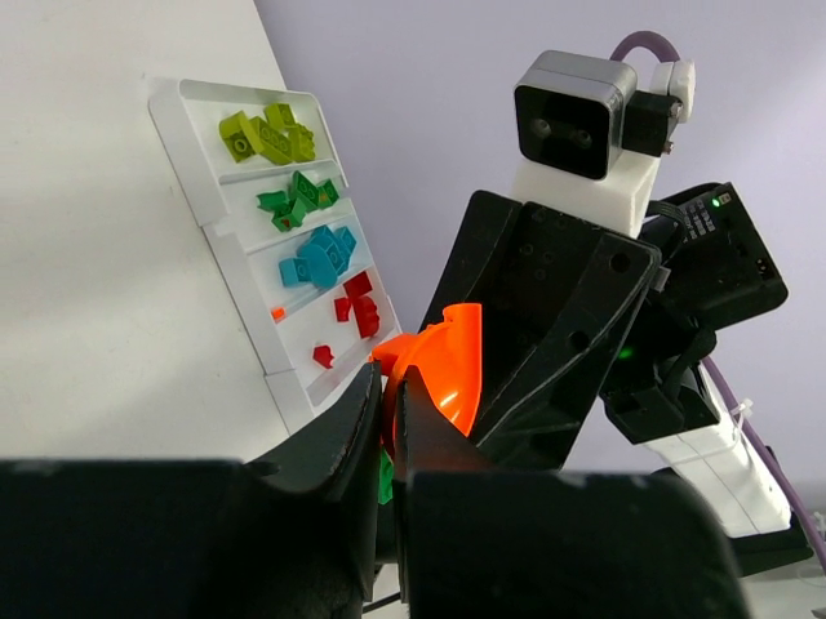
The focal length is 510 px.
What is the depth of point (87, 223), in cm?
39.8
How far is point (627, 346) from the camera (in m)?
0.295
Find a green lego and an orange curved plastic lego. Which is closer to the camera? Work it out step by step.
Green lego: at (241, 141), depth ≈ 55.9 cm
Orange curved plastic lego: at (445, 351), depth ≈ 15.2 cm
Depths: 15.2 < 55.9
Closer: orange curved plastic lego
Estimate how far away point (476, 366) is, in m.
0.161
